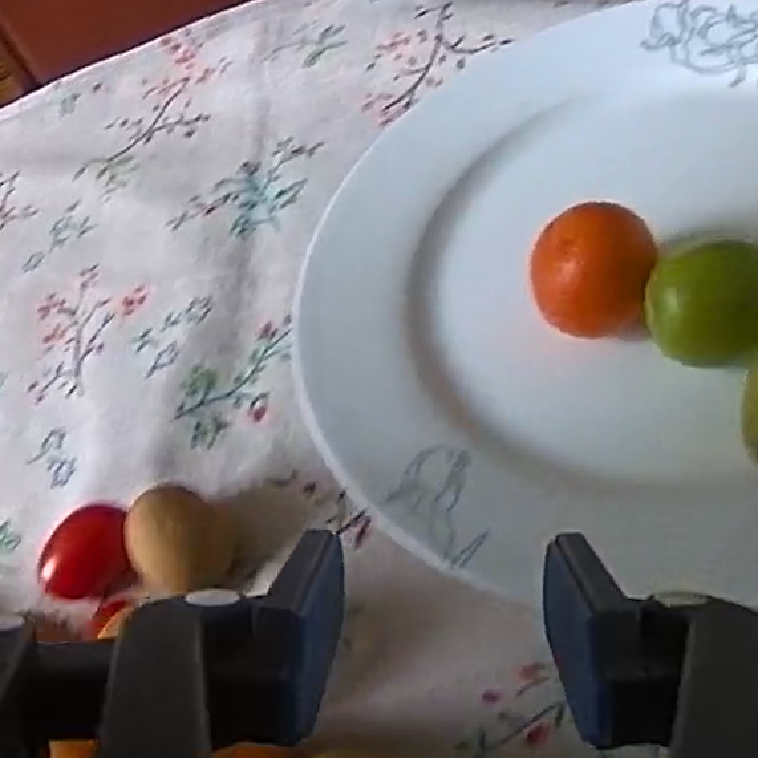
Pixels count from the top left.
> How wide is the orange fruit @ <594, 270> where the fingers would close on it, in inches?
1.2 in.
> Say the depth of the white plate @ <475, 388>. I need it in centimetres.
24.5 cm.
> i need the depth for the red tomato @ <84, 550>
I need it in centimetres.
24.1 cm.
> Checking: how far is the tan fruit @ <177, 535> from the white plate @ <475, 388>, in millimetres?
82 mm.
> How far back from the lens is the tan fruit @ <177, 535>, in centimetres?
22.8 cm.
